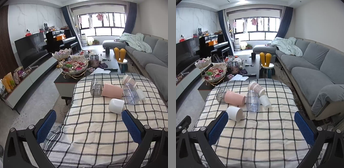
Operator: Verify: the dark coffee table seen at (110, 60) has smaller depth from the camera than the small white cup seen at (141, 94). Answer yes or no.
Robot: No.
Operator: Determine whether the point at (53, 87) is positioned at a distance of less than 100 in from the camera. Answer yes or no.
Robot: Yes.
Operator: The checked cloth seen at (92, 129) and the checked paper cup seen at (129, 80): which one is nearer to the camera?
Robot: checked cloth
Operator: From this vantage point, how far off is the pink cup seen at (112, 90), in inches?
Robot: 15.3
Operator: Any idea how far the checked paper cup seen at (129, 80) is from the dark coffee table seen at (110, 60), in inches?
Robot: 28.1
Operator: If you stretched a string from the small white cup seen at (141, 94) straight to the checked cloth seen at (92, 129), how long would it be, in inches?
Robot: 12.3
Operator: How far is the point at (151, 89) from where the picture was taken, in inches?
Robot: 15.6
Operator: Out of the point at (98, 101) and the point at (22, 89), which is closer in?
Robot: point at (98, 101)
